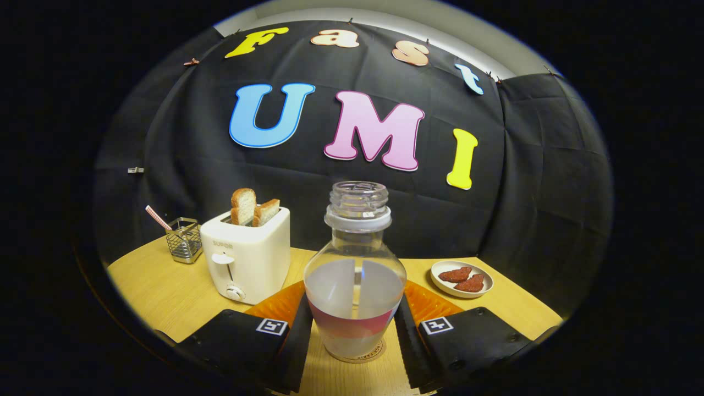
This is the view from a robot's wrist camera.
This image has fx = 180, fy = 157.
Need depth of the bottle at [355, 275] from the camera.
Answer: Approximately 0.086m.
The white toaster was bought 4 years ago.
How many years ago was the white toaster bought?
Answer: The white toaster was bought 4 years ago.
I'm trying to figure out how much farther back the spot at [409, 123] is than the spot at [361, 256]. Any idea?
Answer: Approximately 0.521m.
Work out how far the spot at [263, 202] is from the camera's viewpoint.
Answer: Approximately 0.552m.
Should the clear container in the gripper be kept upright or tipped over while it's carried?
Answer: Upright
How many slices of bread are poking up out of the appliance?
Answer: Two
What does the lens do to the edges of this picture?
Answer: It is a fisheye-style view that curves the scene and leaves the corners black.
